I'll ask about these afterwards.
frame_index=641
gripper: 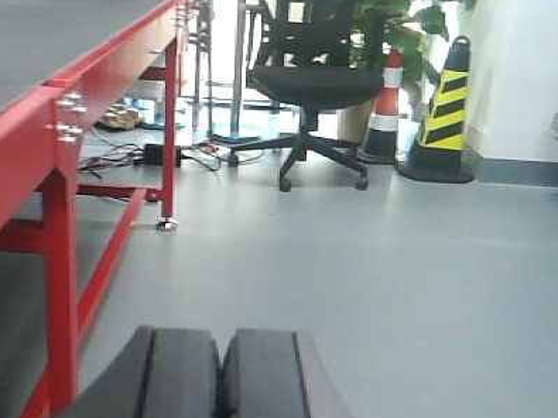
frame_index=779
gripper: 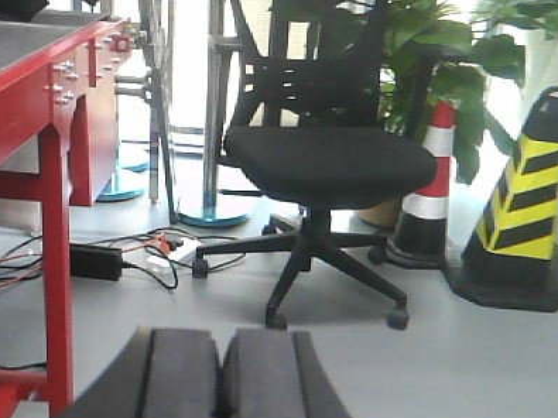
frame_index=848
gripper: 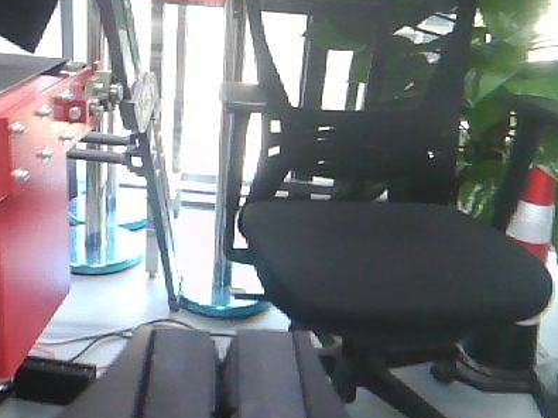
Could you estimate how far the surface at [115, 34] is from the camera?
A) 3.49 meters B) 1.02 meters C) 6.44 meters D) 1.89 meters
B
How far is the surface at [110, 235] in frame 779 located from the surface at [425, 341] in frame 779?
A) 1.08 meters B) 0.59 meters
A
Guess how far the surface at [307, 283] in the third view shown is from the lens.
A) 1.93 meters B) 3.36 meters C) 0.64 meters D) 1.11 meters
D
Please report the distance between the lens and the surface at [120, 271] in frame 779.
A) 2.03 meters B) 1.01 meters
A
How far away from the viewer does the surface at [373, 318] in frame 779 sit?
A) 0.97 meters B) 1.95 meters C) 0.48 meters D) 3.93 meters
B
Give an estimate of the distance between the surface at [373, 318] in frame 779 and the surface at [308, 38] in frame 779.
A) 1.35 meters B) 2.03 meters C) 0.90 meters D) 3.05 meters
C
